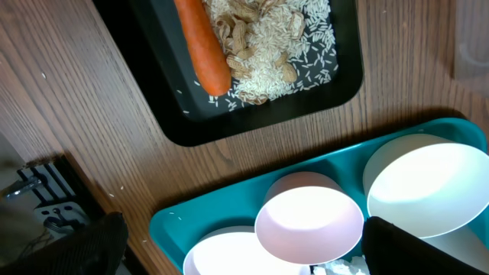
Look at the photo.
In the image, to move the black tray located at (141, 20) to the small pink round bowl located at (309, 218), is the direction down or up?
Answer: down
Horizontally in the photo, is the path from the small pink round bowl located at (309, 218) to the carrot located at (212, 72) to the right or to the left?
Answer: left
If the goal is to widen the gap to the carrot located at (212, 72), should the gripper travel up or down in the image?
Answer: down
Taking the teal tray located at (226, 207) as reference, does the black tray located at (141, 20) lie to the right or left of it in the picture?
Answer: left
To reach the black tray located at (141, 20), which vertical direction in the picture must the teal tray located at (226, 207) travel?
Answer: up
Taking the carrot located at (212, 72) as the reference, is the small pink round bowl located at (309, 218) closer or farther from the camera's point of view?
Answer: farther
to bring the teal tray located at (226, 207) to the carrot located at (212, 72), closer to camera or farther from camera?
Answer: closer
